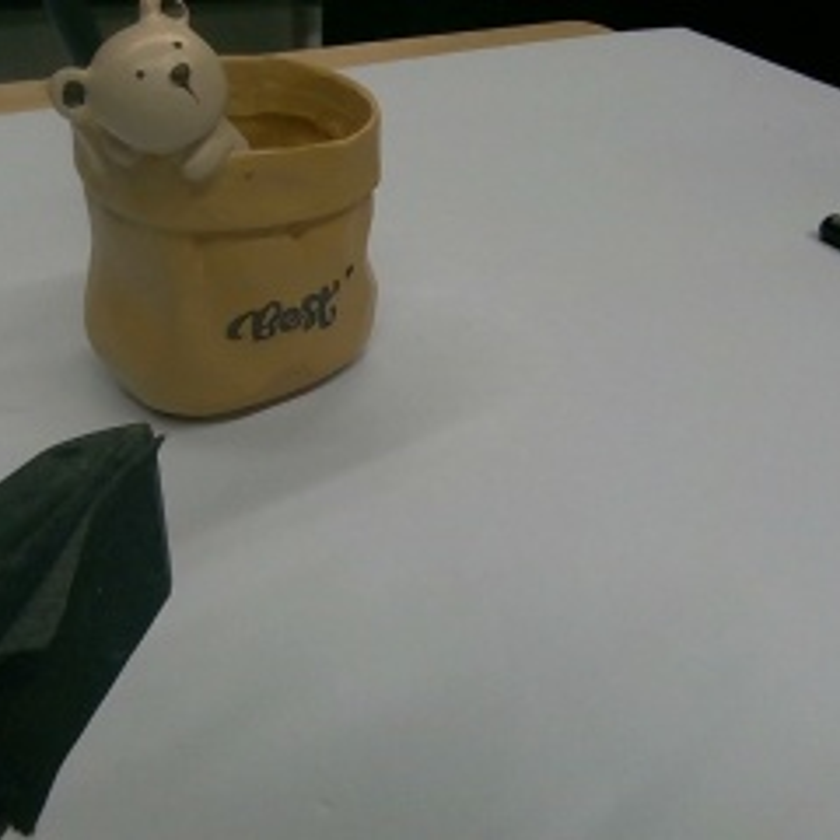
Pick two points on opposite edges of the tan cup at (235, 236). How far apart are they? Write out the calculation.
True size ≈ 7.1 cm
Edge pixels: (92, 243), (368, 230)
Size in pixels = √((368 − 92)² + (243 − 230)²) = 276 px
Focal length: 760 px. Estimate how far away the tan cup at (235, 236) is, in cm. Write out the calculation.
Depth = focal length × true size ÷ size in pixels = 760 × 7.1 ÷ 276 = 19.6 cm
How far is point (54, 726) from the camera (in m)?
0.068
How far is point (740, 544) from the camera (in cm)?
20.5
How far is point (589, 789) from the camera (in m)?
0.152
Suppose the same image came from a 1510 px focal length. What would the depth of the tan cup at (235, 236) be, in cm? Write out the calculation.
Depth = focal length × true size ÷ size in pixels = 1510 × 7.1 ÷ 276 = 38.8 cm
